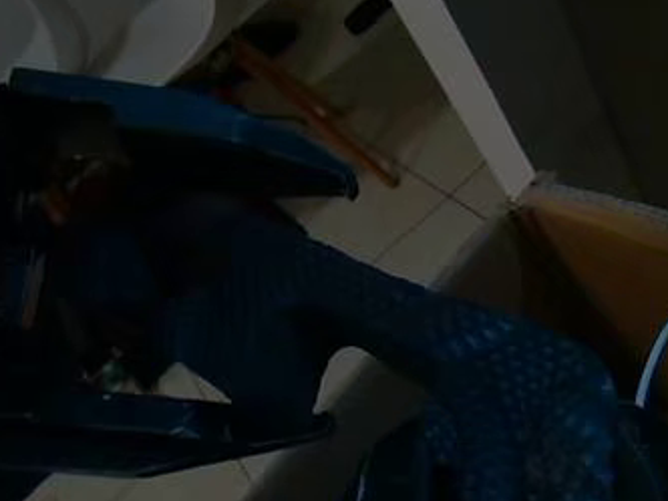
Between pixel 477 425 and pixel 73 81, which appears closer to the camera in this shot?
pixel 477 425

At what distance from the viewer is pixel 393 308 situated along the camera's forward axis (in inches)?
4.60

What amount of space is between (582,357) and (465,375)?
14mm

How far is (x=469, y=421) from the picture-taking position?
8.9 cm

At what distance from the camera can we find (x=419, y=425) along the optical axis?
92mm

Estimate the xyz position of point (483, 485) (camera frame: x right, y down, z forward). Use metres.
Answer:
(0.015, 0.024, 0.082)

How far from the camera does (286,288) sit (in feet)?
0.494

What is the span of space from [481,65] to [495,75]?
0.056 feet

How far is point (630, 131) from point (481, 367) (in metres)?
0.777

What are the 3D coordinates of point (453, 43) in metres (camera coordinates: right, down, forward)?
(0.108, -0.183, 0.737)

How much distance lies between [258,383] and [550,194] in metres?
0.250

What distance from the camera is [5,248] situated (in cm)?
17.8

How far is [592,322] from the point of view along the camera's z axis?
1.353 ft

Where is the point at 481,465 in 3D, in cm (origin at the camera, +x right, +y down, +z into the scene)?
(1.6, 2.3, 8.4)

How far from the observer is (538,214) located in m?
0.379

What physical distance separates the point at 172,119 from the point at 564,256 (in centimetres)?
25.7

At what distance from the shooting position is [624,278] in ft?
1.200

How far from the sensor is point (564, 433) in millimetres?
85
